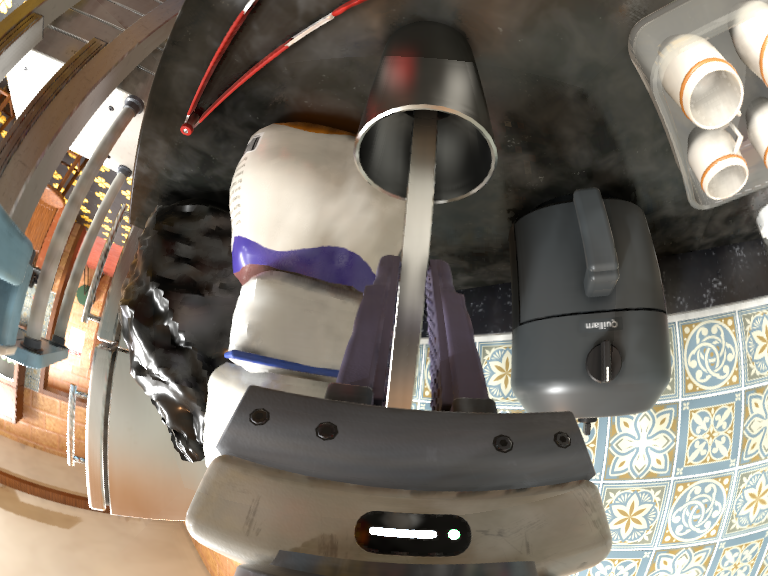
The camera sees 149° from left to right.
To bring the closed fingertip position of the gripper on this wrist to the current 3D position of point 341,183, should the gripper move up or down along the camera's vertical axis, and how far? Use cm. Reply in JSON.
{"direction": "up", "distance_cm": 8.3}

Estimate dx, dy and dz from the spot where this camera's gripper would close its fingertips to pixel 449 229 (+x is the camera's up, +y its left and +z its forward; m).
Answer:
(0.083, -0.087, 0.288)

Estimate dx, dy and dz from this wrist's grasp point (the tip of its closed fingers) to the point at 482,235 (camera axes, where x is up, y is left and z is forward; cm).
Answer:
(7.6, -14.4, 29.1)

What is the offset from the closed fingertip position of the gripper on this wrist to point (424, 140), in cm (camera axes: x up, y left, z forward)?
(7.9, -0.8, -0.5)

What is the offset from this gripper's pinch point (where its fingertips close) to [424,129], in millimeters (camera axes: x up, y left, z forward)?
(87, -8, -5)

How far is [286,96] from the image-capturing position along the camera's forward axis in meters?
0.241

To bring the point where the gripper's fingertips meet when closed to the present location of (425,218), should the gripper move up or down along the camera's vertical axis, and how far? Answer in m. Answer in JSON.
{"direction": "up", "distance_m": 0.030}

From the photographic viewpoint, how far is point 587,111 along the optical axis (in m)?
0.201

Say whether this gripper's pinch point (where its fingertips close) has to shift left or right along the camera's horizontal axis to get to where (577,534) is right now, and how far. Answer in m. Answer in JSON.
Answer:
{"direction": "right", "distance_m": 0.018}

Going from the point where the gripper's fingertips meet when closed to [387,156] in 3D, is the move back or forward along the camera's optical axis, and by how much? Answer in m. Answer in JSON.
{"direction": "forward", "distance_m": 0.021}

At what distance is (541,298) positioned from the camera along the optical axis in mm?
301

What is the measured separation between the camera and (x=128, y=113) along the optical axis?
0.347 meters

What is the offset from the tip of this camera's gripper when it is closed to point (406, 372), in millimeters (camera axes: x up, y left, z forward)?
(-59, 4, 1)

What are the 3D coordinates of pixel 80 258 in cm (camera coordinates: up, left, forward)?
(7.1, 73.4, 43.9)

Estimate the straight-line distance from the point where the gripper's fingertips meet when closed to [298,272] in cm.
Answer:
11.8

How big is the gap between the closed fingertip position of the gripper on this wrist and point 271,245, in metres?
0.133

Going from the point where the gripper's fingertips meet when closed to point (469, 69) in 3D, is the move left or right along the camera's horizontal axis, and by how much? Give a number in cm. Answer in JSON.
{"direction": "right", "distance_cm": 3.5}

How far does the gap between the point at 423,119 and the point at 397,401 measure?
0.571 feet
